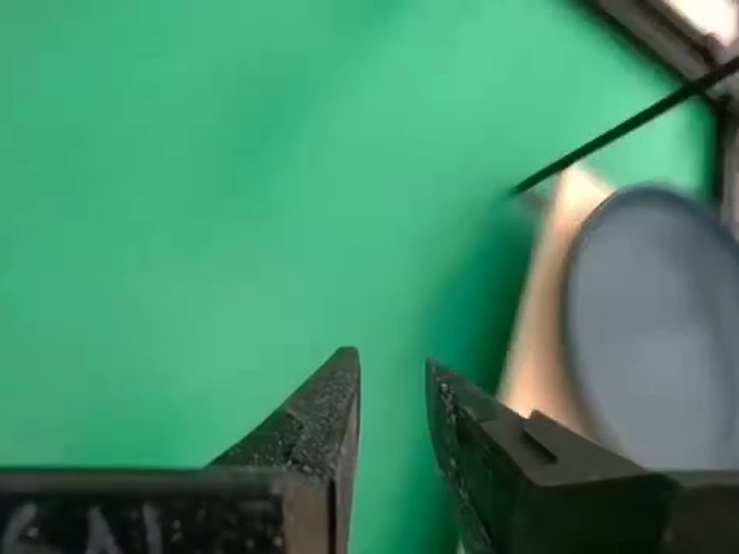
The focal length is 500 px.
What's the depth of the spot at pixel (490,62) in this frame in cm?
38.2cm

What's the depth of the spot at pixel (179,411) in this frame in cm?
22.7cm

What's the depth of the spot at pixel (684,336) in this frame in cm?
33.9cm

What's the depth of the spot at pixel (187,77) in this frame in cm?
26.6cm

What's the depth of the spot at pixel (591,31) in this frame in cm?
45.3cm

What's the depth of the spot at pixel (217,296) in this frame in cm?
24.7cm

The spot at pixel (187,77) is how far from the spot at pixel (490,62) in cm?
22.9cm

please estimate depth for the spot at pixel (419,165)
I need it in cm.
32.7cm

